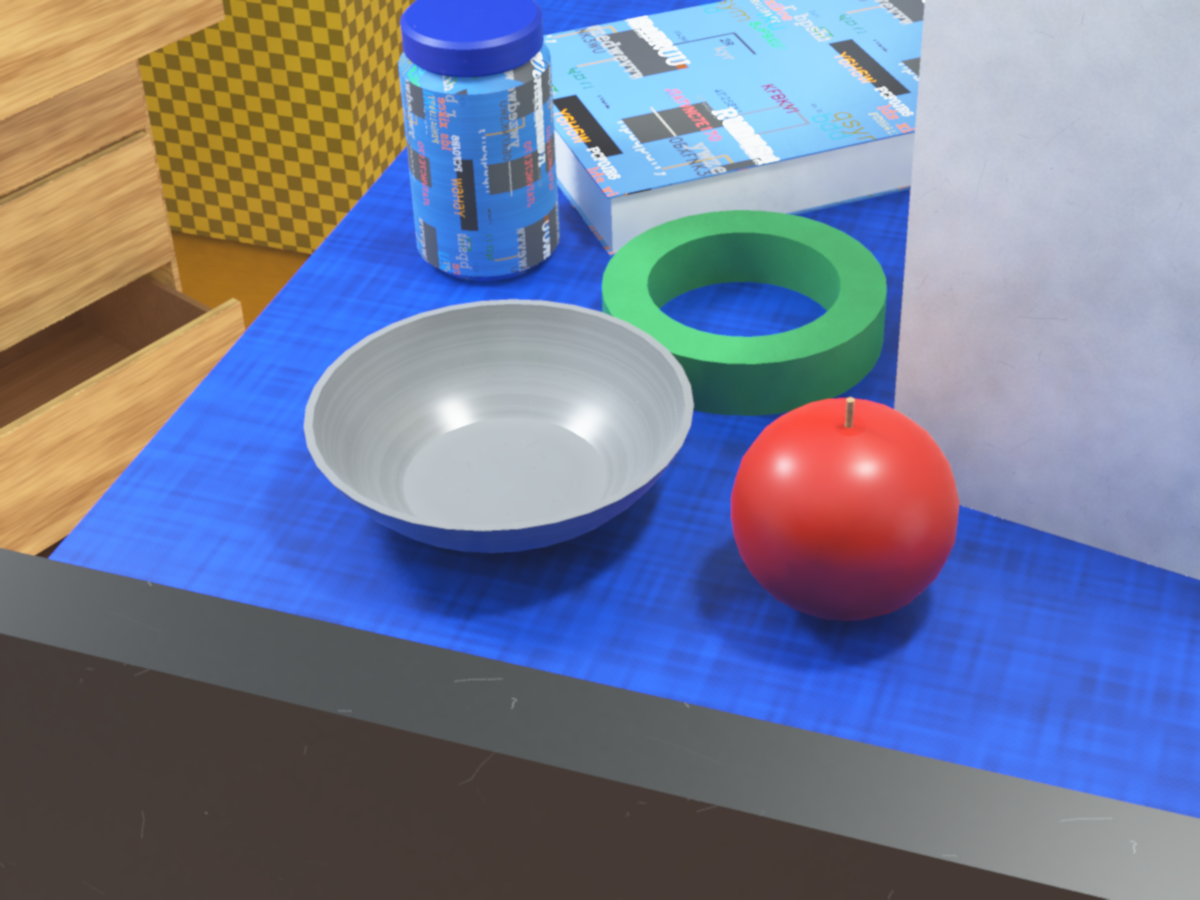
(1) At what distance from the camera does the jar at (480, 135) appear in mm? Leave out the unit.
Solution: 774
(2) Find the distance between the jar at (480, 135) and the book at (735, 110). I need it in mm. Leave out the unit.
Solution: 149
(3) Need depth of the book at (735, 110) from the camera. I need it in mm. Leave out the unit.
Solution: 874
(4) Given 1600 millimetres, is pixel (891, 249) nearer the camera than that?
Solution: Yes
